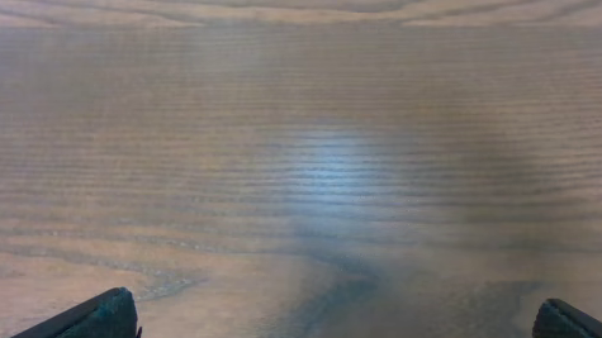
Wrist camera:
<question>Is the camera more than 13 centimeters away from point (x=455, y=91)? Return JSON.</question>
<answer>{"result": true}</answer>
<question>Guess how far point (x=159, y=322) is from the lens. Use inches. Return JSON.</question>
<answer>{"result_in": 7.4}</answer>
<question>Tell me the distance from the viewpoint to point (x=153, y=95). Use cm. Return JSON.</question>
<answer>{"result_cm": 26.1}</answer>
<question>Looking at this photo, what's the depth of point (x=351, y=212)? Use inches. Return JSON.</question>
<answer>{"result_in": 8.2}</answer>
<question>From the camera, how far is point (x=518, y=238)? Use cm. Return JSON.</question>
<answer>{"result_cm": 19.3}</answer>
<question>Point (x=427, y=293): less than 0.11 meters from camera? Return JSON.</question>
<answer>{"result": false}</answer>
